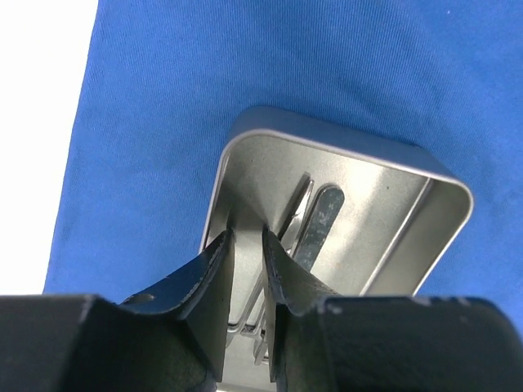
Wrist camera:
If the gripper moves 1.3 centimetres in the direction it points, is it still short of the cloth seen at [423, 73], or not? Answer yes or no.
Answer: Yes
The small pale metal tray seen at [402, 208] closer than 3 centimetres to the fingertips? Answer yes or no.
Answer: No
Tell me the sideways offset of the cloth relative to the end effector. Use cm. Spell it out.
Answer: Right by six centimetres
